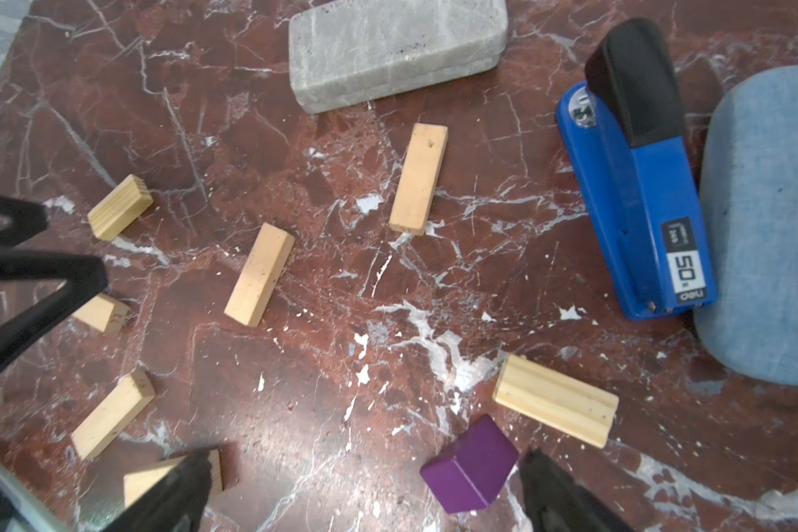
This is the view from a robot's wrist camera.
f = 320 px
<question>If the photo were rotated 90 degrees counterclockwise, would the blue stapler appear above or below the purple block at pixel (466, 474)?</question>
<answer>Above</answer>
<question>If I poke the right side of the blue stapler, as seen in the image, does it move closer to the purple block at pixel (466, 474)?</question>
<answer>Yes</answer>
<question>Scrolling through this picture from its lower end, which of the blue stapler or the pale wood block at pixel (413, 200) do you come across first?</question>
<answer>The pale wood block</answer>
